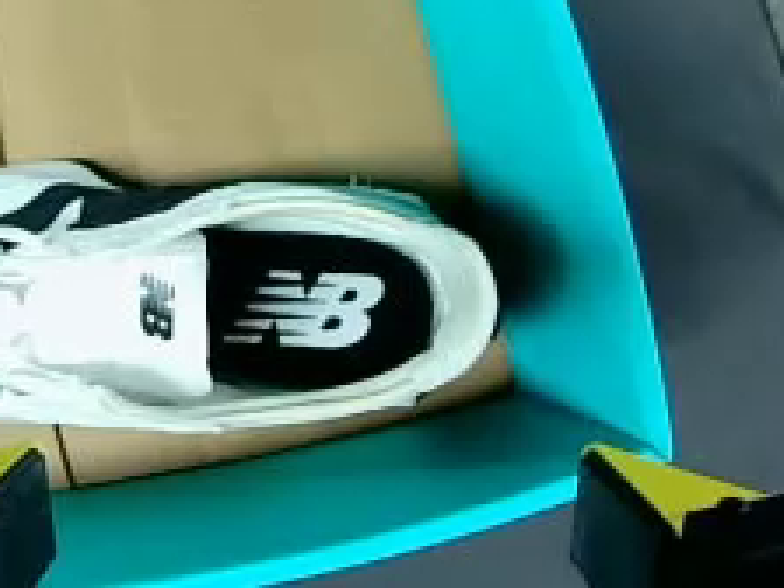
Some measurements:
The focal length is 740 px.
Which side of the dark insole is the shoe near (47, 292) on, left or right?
left
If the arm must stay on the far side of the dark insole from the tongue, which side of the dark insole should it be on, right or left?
right
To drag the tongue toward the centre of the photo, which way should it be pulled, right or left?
right
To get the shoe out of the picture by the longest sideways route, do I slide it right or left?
right
